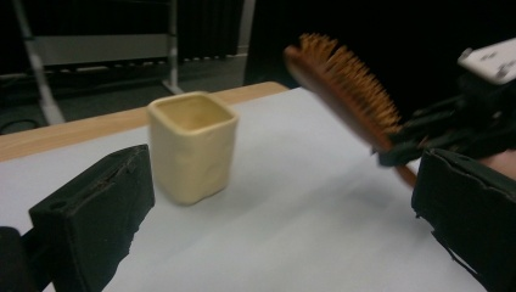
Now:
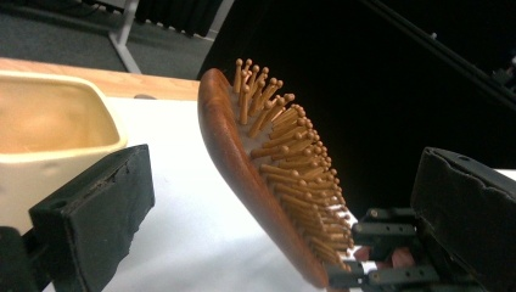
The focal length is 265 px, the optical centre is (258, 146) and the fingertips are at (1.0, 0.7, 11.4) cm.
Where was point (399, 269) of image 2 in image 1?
[444, 136]
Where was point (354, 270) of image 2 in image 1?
[413, 145]
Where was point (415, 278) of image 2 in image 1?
[456, 137]
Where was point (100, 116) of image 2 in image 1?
[215, 109]
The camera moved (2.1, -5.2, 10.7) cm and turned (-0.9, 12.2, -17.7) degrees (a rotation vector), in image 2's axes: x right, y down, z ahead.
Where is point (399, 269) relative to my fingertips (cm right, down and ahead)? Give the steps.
In image 1: (444, 136)
Lens distortion: small
Without the rotation = (444, 136) rotated by (0.9, -12.2, 17.7) degrees = (366, 176)
Parallax in y = 176 − 269 = -93 px
Pixels from centre = 176 − 146 = 30 px
Depth = (focal length × move down − pixels from centre × move ahead) / parallax = (265 × (-5.2) − 30 × 10.7) / (-93) = (-1378 − 321) / (-93) = -1699 / (-93) = 18.3 cm
Right of the camera ≈ 9.9 cm
Down from the camera ≈ 8.6 cm
From the fingertips = (right, down, depth) − fingertips = (9.9, 8.6, 18.3) − (1.0, 0.7, 11.4) = (8.9, 7.9, 6.9) cm
Between the fingers? no
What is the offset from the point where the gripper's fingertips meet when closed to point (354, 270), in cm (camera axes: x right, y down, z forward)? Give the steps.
In image 1: (413, 145)
Lens distortion: small
Without the rotation = (413, 145) rotated by (0.9, -12.2, 17.7) degrees = (340, 176)
Parallax in y = 176 − 270 = -94 px
Pixels from centre = 176 − 146 = 30 px
Depth = (focal length × move down − pixels from centre × move ahead) / parallax = (265 × (-5.2) − 30 × 10.7) / (-94) = (-1378 − 321) / (-94) = -1699 / (-94) = 18.1 cm
Right of the camera ≈ 6.7 cm
Down from the camera ≈ 8.6 cm
From the fingertips = (right, down, depth) − fingertips = (6.7, 8.6, 18.1) − (1.0, 0.7, 11.4) = (5.7, 7.9, 6.7) cm
Between the fingers? no
